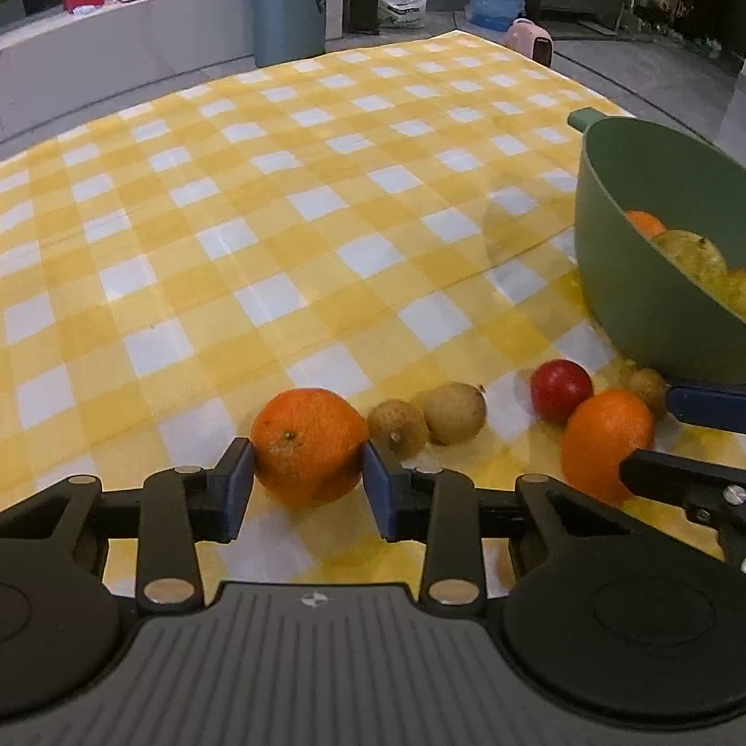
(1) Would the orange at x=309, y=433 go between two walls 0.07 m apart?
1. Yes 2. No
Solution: 1. Yes
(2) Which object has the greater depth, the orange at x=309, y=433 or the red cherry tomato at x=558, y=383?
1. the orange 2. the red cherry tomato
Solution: 2. the red cherry tomato
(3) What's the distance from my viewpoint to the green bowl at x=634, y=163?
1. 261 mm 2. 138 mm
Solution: 1. 261 mm
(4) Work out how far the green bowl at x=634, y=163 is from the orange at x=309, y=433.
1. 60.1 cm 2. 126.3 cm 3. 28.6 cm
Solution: 3. 28.6 cm
